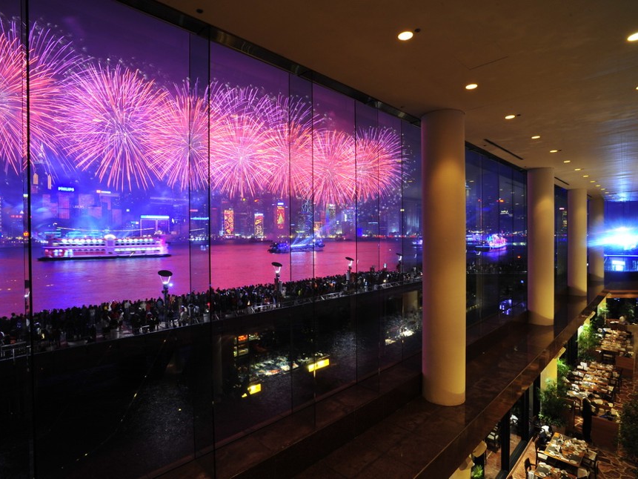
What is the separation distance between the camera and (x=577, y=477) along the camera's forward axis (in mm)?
6975

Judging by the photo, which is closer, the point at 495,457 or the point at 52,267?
the point at 495,457

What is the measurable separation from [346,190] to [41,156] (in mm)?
9139

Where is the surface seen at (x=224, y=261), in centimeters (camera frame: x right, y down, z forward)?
(-1223, 279, 4145)

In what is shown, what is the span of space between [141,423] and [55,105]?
5.55 m

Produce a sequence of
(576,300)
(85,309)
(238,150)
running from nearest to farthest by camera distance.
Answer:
(238,150), (85,309), (576,300)

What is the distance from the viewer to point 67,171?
34.2 ft

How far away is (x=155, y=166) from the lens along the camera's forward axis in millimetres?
8205

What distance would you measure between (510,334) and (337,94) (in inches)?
305

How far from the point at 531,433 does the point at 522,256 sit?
7.38 m

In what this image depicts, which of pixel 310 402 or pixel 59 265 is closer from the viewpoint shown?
pixel 310 402

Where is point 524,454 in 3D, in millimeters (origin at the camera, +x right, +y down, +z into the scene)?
(5203, 5480, 8595)

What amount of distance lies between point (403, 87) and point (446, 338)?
367 cm

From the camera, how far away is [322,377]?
5.95 m

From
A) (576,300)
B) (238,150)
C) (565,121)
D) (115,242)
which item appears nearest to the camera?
(565,121)

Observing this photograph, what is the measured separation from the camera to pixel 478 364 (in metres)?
6.89

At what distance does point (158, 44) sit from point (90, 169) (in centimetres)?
756

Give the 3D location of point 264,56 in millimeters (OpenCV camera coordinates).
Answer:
(-618, -2033, 3621)

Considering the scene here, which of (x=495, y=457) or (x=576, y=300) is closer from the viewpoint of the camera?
(x=495, y=457)

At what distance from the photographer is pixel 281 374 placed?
6406 mm

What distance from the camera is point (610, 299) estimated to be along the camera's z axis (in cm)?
2076

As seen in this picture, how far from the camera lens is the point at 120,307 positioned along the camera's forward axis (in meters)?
10.6

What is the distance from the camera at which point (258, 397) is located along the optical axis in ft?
17.3
